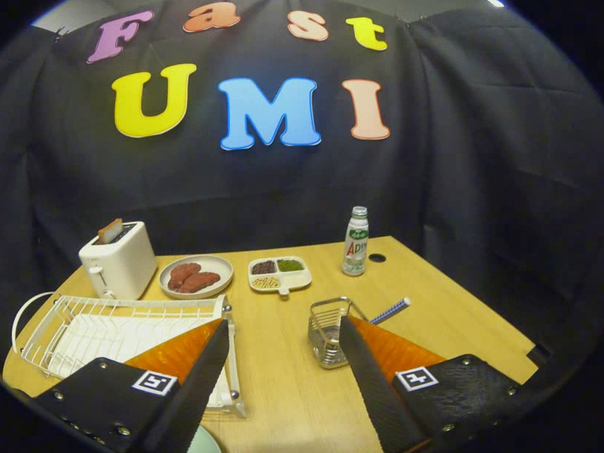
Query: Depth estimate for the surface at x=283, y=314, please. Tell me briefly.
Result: It's about 18.1 in away.
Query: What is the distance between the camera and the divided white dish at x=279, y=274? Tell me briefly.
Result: Around 23.7 in.
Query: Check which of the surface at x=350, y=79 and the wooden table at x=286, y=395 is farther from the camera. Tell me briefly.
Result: Looks like the surface at x=350, y=79.
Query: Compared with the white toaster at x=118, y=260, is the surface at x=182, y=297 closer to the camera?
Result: no
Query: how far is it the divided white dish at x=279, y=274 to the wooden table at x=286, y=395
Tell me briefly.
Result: It's about 14.5 in.
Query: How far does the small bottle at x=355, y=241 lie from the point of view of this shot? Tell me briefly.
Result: Depth: 22.3 in.
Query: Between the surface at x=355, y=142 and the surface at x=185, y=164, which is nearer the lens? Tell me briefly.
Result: Closer: the surface at x=185, y=164
